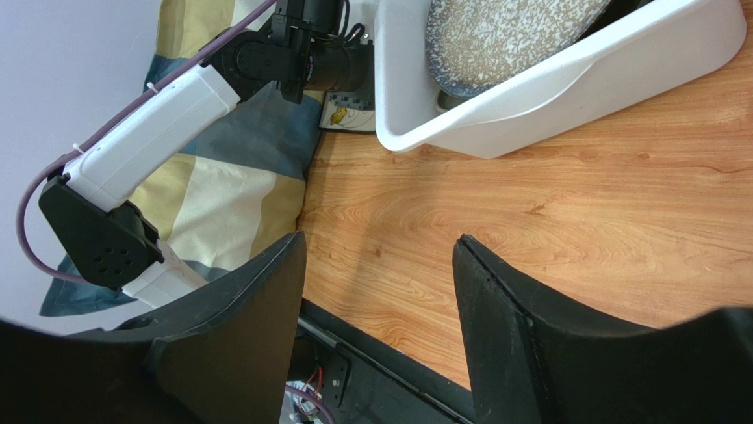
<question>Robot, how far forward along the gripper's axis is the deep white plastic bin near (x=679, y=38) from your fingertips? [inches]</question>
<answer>Measured along the approach axis, the fingertips are short of the deep white plastic bin near (x=679, y=38) by 6.9 inches.</answer>
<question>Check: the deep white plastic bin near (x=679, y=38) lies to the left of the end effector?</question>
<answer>nope</answer>
